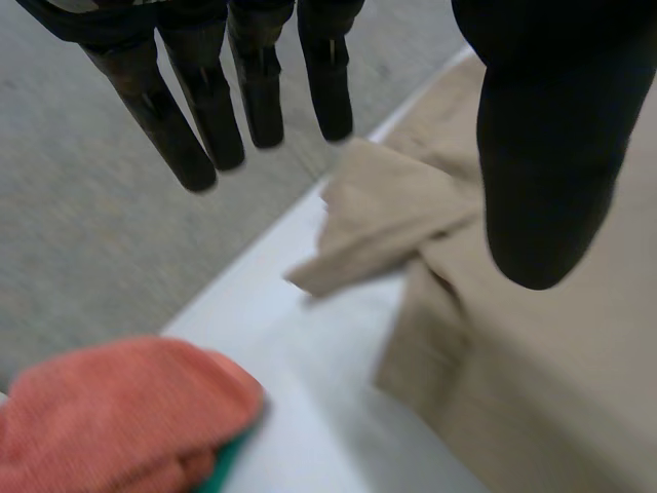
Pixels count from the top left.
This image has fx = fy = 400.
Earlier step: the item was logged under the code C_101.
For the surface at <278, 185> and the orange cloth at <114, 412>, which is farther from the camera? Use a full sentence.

When the surface at <278, 185> and the orange cloth at <114, 412> are compared by camera distance, the farther is the surface at <278, 185>.

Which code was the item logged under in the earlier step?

C_101

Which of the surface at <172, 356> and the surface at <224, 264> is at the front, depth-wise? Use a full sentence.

Of the surface at <172, 356> and the surface at <224, 264>, the shallower in depth is the surface at <172, 356>.

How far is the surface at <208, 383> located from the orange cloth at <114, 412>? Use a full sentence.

The surface at <208, 383> and the orange cloth at <114, 412> are 6.4 centimeters apart.

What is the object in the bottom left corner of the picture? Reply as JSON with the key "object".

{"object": "folded cloth"}

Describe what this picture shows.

Black robotic gripper fingers reach in from the top over a white surface holding a tan piece of fabric and a reddish-orange cloth, with a grey floor beyond.

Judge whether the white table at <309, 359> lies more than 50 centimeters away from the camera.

No.

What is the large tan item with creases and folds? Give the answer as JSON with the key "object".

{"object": "piece of fabric, possibly a garment"}

